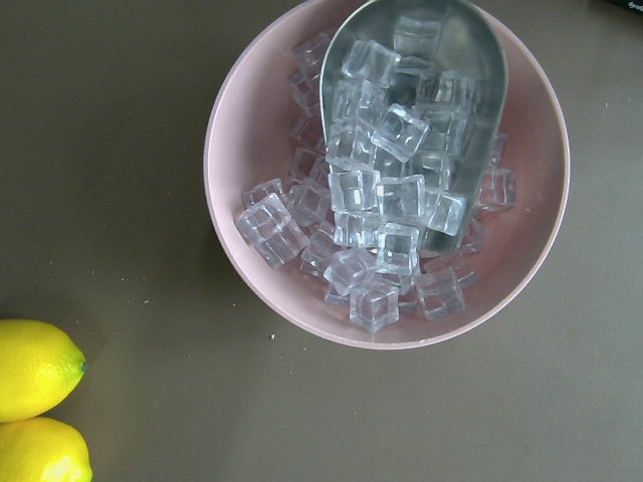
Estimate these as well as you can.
<question>How much distance separates the camera from pixel (396, 351) in inches? Answer in a sentence.</question>
<answer>Along the camera's viewing axis, pixel (396, 351) is 13.9 inches out.</answer>
<question>Range to pixel (591, 388) in inches? Answer in a sentence.</question>
<answer>The camera is separated from pixel (591, 388) by 14.0 inches.</answer>
<question>is pixel (370, 341) behind pixel (269, 173) depth-wise</question>
<answer>No</answer>
<question>Does the gap between the lens and pixel (612, 332) exceed 9 inches?</question>
<answer>Yes</answer>
